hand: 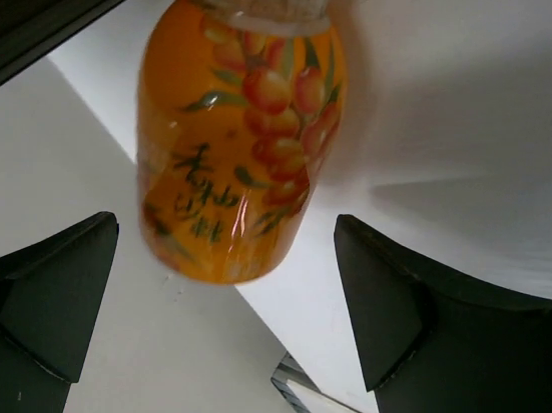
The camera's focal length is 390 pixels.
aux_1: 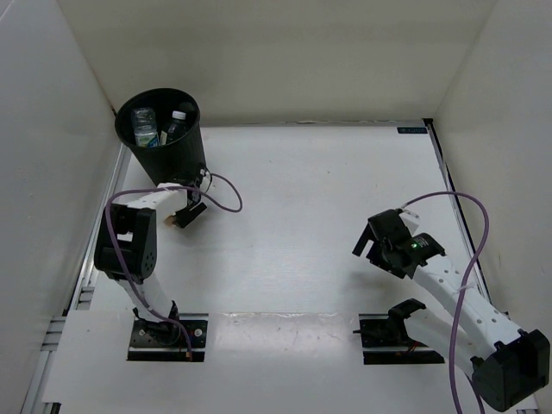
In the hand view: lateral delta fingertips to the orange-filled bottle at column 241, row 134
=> Probably 6 millimetres to the right.
